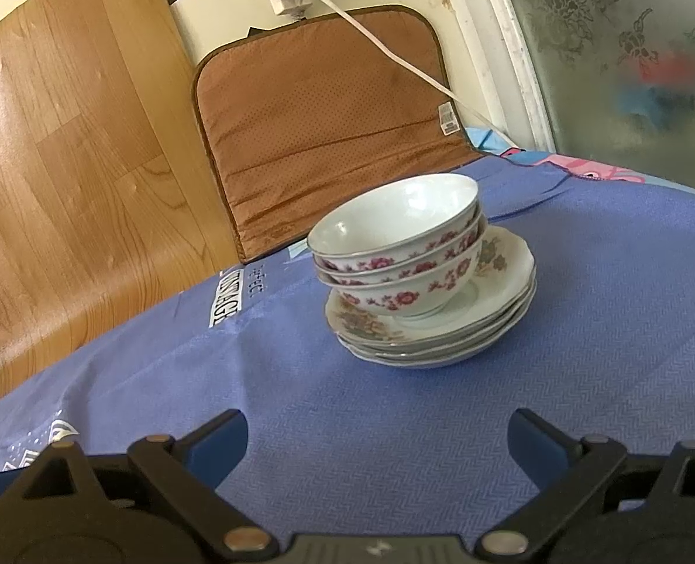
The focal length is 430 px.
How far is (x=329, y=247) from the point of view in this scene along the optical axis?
0.757 ft

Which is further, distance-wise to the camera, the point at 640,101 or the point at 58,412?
the point at 640,101

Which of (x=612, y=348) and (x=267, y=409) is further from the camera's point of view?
(x=267, y=409)

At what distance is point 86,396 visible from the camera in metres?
0.36

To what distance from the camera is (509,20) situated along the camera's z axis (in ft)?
1.82

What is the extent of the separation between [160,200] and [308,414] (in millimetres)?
498

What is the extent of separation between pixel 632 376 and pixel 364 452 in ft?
0.41

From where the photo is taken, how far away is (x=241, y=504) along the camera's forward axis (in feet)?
0.58

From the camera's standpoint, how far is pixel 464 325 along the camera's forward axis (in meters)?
0.19

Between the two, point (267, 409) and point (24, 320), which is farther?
point (24, 320)

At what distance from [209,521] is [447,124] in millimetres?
682

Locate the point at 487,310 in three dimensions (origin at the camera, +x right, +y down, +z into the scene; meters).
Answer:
(0.063, 0.013, 0.190)

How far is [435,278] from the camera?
192 millimetres

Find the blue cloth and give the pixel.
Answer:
(651, 310)

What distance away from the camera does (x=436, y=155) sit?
2.095ft

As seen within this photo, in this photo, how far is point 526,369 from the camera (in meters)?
0.19

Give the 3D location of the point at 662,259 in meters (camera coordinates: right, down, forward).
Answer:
(0.186, -0.017, 0.209)

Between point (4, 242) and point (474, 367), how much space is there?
2.333 feet
